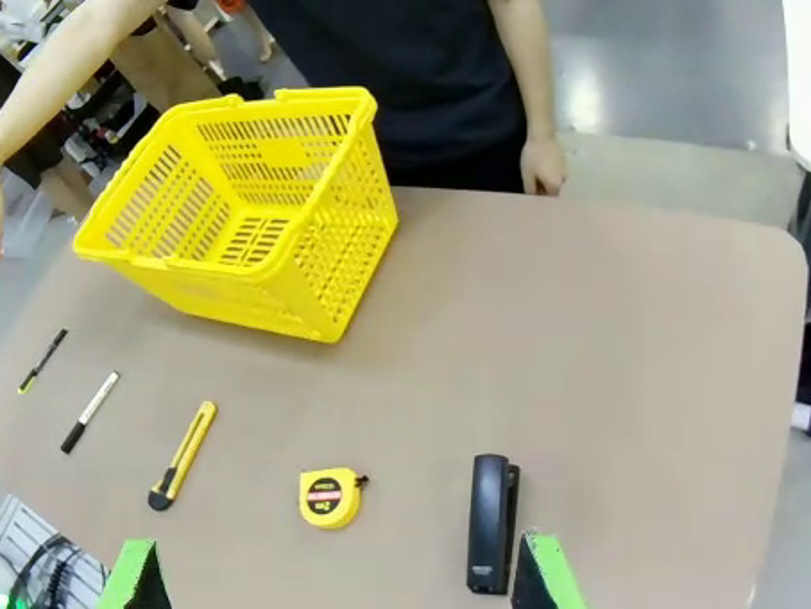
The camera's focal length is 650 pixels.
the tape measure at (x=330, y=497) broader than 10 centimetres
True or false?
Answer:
False
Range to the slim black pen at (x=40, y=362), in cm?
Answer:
~101.0 centimetres
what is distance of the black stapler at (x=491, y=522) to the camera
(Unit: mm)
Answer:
~513 millimetres
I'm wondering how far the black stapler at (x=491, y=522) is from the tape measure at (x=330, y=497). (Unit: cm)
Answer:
~17.2 centimetres
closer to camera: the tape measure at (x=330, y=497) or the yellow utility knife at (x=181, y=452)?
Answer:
The tape measure
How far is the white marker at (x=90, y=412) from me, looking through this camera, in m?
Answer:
~0.879 metres
